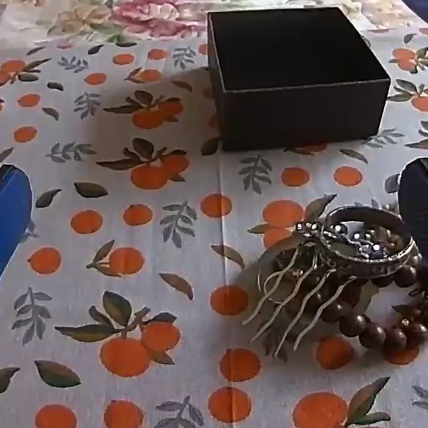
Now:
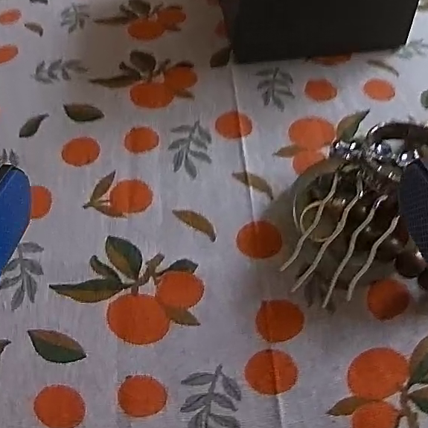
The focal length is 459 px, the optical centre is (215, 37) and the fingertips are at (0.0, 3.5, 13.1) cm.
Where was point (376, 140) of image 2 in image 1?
[335, 221]
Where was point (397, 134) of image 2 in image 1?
[356, 216]
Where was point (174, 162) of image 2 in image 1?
[164, 234]
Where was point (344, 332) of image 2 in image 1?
[294, 378]
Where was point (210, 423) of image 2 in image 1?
out of view
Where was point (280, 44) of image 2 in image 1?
[262, 135]
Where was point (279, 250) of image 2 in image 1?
[244, 309]
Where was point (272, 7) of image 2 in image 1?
[254, 106]
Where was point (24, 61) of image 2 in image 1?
[41, 141]
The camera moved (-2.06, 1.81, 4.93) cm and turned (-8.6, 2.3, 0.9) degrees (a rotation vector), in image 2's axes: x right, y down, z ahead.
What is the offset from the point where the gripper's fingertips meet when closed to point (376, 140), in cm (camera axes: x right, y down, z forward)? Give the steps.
In image 1: (335, 221)
Lens distortion: significant, but it mostly cancels in the depth
Corrected for the turn = (335, 221) rotated by (8.6, -2.3, -0.9) degrees = (313, 142)
Shift in x = 313 − 376 = -63 px
Pixels from centre = 313 − 215 = 98 px
Depth = (focal length × move right − pixels from centre × move ahead) / shift = (459 × (-2.06) − 98 × 4.93) / (-63) = (-945.54 − 483.14) / (-63) = -1428.68 / (-63) = 22.7 cm
Right of the camera ≈ 8.5 cm
Down from the camera ≈ 5.4 cm
From the fingertips = (right, down, depth) − fingertips = (8.5, 5.4, 22.7) − (0.0, 3.5, 13.1) = (8.5, 1.9, 9.6) cm
If I closed now, would that point be between the fingertips? no
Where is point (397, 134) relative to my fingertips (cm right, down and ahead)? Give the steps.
In image 1: (356, 216)
Lens distortion: significant, but it mostly cancels in the depth
Corrected for the turn = (356, 216) rotated by (8.6, -2.3, -0.9) degrees = (332, 137)
Shift in x = 332 − 397 = -65 px
Pixels from centre = 332 − 215 = 117 px
Depth = (focal length × move right − pixels from centre × move ahead) / shift = (459 × (-2.06) − 117 × 4.93) / (-65) = (-945.54 − 576.81) / (-65) = -1522.35 / (-65) = 23.4 cm
Right of the camera ≈ 10.0 cm
Down from the camera ≈ 5.3 cm
From the fingertips = (right, down, depth) − fingertips = (10.0, 5.3, 23.4) − (0.0, 3.5, 13.1) = (10.0, 1.8, 10.3) cm
If I closed now, would that point be between the fingertips? no
